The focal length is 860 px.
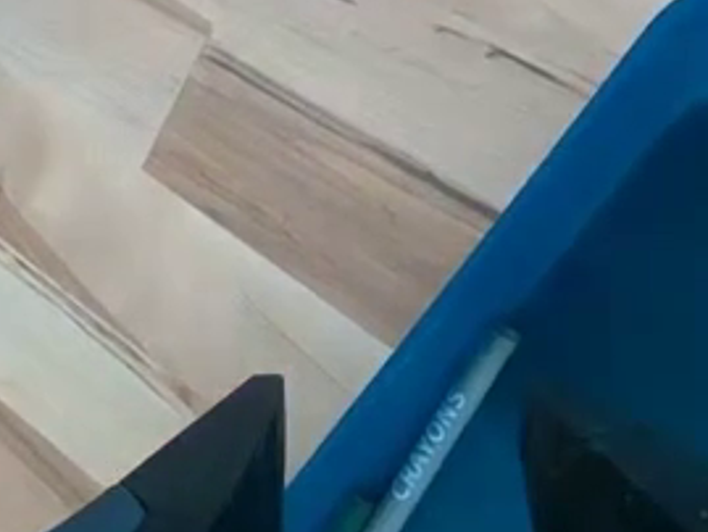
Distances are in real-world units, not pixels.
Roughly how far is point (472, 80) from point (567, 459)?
12.9 cm

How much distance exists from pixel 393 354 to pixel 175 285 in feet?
0.22

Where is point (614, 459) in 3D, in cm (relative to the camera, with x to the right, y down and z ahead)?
(2.4, 1.8, 8.1)

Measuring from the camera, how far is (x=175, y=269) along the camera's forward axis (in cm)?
23.2

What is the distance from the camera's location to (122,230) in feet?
0.78

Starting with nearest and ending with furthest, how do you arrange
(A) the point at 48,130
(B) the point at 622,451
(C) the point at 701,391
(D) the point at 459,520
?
(B) the point at 622,451 < (C) the point at 701,391 < (D) the point at 459,520 < (A) the point at 48,130

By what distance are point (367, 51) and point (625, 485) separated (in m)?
0.15

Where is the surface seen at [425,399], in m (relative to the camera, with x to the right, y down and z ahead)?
(0.017, 0.032, 0.207)

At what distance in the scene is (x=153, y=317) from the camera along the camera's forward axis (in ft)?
0.78

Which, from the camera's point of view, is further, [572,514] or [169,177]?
[169,177]

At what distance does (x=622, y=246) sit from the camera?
0.19 metres

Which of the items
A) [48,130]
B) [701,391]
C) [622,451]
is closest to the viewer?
[622,451]

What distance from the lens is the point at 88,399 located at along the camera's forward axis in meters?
0.25

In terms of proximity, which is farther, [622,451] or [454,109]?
[454,109]

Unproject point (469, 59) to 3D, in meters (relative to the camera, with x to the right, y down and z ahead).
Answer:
(0.027, -0.048, 0.201)

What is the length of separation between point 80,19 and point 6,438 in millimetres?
127

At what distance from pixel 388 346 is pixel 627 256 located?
0.06m

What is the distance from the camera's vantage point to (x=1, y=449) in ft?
0.85

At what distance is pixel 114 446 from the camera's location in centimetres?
24.6

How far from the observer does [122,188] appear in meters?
0.23

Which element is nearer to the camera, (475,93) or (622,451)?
(622,451)

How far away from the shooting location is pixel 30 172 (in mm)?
244

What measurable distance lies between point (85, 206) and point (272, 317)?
2.52 inches
